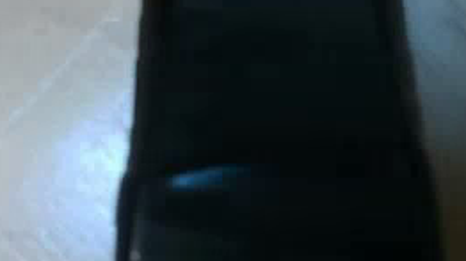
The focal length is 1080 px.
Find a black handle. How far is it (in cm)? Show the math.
Position in the image: (269, 48)
Opposite edges: (141, 46), (404, 46)
Span in the image = 404 - 141 = 263 px
Actual span ~ 2.2 cm
Depth = focal length * actual span / span in the image = 1080 * 2.2 / 263 = 9.0 cm
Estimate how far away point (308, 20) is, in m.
0.09
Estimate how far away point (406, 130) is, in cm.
8.8
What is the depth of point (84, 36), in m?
0.14
